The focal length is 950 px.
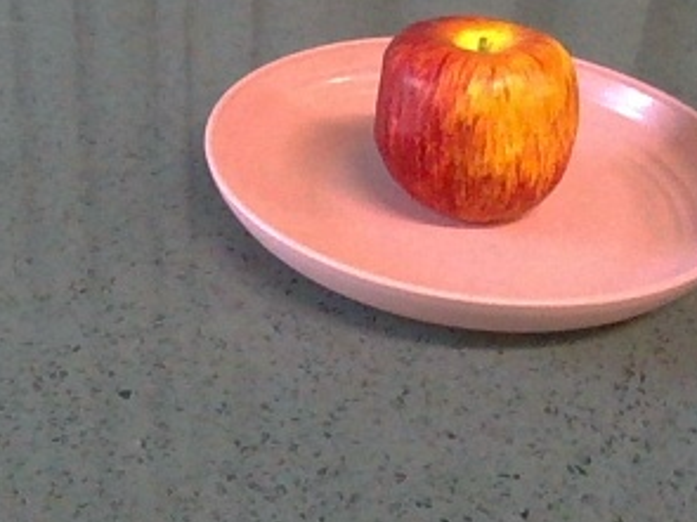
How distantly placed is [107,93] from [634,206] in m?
0.235

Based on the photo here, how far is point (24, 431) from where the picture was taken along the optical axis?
0.246 meters

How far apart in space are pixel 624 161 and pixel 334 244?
131 mm

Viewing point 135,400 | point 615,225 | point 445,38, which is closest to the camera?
point 135,400

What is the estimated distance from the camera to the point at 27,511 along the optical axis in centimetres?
22.5

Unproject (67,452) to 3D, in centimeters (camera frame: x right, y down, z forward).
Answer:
(-7.2, 4.9, 24.1)

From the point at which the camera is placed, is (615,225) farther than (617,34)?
No

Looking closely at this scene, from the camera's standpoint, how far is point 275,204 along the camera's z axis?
0.333 metres

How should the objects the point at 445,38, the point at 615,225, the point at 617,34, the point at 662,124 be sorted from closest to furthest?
1. the point at 445,38
2. the point at 615,225
3. the point at 662,124
4. the point at 617,34

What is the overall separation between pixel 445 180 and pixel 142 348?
4.33 inches

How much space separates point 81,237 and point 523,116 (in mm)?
154

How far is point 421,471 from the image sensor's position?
0.246 meters

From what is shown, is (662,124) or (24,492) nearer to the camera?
(24,492)

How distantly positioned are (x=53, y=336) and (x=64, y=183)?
3.72 inches

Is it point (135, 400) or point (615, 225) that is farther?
point (615, 225)

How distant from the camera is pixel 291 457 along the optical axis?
246mm

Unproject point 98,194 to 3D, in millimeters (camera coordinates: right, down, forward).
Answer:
(-95, -25, 350)

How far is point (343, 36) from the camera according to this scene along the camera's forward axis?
0.513 m

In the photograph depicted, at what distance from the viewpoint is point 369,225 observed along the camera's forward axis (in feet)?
1.096

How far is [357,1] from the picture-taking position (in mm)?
563

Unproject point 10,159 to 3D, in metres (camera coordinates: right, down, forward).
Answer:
(-0.137, -0.041, 0.369)

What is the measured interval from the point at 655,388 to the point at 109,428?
153 millimetres

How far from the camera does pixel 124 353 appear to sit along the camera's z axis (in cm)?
27.5
